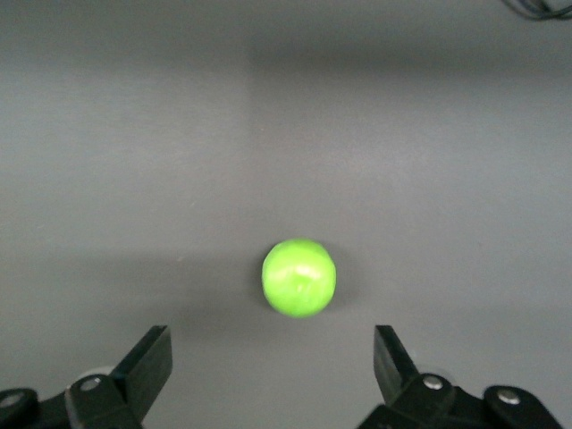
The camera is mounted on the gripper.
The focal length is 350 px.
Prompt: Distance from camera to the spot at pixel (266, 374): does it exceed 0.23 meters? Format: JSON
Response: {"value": true}

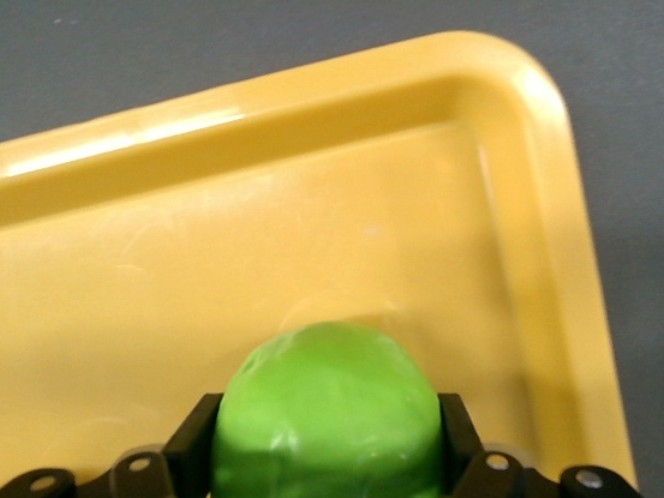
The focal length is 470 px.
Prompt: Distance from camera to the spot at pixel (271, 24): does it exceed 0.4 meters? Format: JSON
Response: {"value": false}

